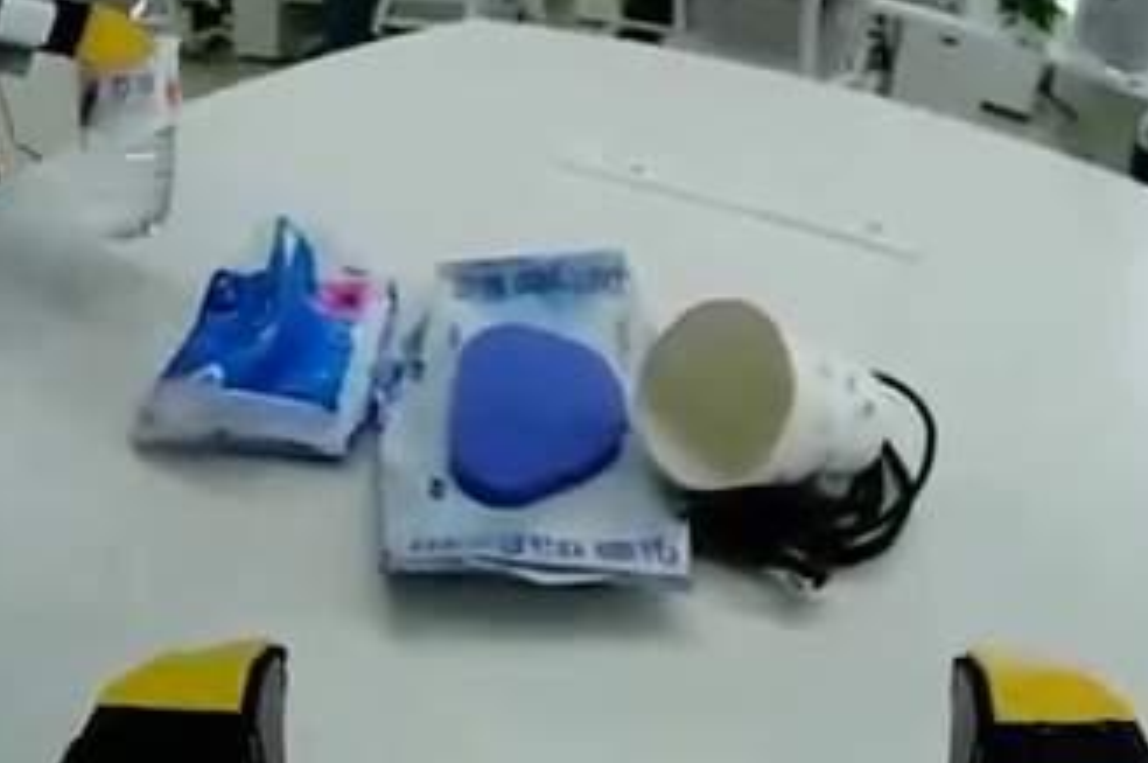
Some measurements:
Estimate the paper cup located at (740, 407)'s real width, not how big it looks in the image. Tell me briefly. Around 6.0 centimetres, I'd say.
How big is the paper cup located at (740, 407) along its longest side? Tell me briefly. 9.5 centimetres, roughly.
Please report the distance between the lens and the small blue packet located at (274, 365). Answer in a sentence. It's 29.7 centimetres away.
